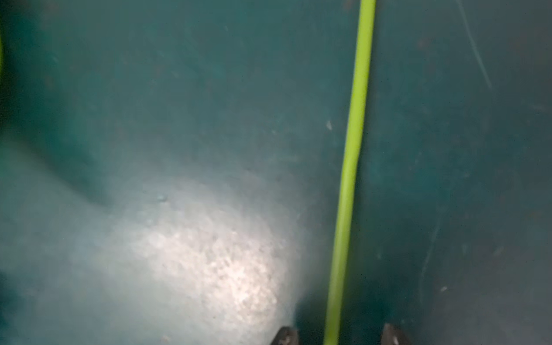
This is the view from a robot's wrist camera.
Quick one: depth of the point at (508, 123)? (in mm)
Around 82 millimeters.
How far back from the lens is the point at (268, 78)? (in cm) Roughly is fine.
Somewhere near 10 centimeters.
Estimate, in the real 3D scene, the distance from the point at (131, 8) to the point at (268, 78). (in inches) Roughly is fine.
That's roughly 2 inches.
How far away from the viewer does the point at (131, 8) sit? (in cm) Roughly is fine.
The depth is 11 centimeters.
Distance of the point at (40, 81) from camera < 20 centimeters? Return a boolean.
true
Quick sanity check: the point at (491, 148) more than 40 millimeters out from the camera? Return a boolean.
true
